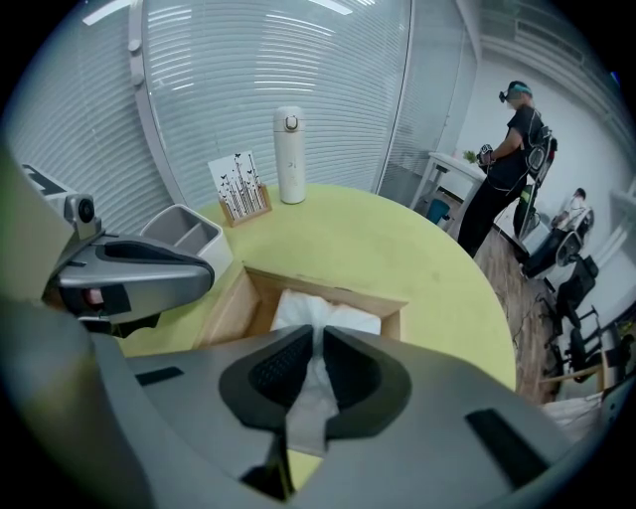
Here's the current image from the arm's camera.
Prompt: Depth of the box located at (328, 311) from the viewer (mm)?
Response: 127 mm

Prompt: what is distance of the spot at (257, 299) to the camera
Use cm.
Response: 16.8 cm

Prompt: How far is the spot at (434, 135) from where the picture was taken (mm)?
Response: 950 mm

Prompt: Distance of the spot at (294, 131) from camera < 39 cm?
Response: yes

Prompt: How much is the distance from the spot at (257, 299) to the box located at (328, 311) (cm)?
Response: 9.1 cm

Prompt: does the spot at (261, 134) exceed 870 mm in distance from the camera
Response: no

